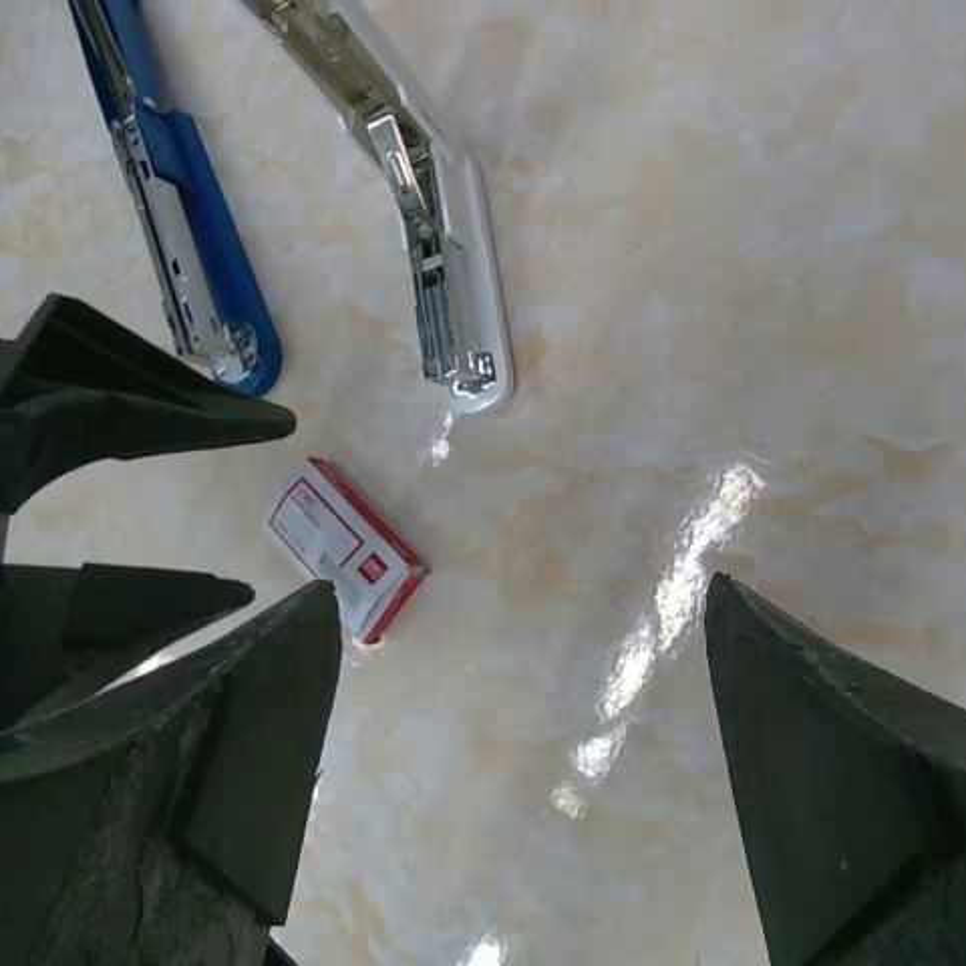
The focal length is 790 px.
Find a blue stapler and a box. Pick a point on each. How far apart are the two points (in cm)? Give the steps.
Blue stapler: at (216, 312), depth ≈ 34.8 cm
Box: at (318, 522), depth ≈ 33.7 cm
Offset in the image plane ≈ 10.4 cm
Depth offset = 34.8 − 33.7 = 1.1 cm
Distance = √(offset in the image plane² + depth offset²) = √(10.4² + 1.1²) = 10.5 cm
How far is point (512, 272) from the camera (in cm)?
30.7
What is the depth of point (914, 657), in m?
0.243
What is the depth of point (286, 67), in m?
0.362
